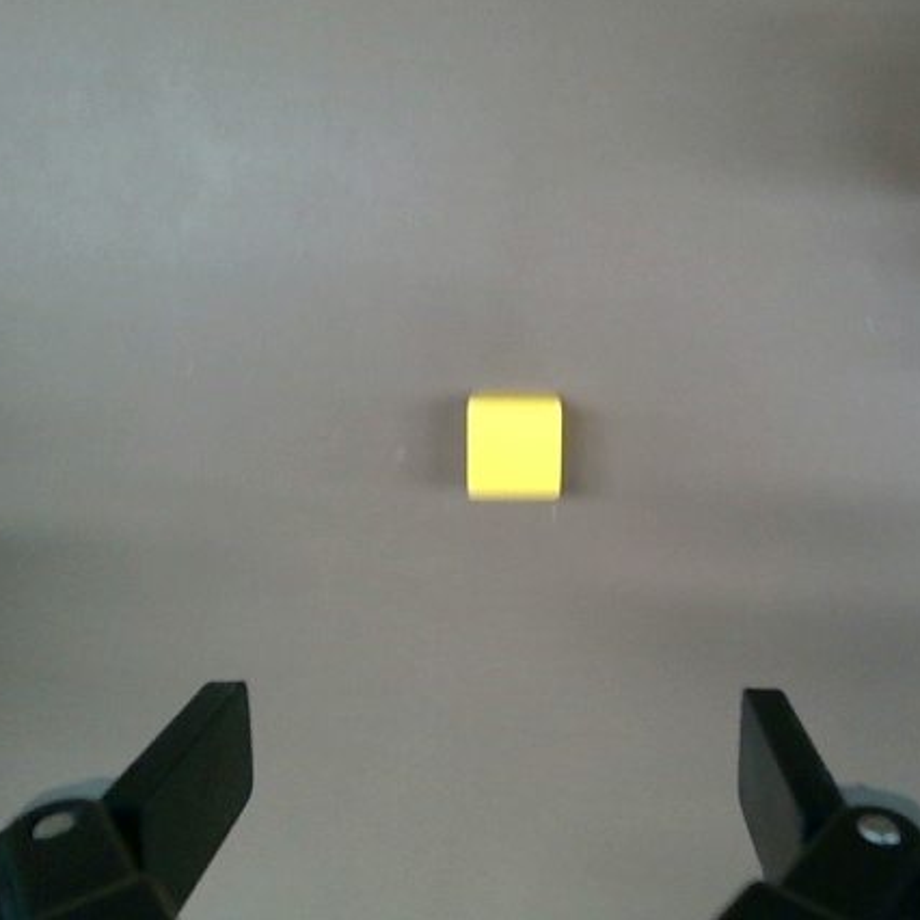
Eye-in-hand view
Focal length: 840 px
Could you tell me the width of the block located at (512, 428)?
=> About 5.0cm
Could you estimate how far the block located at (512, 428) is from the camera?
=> About 44.4cm
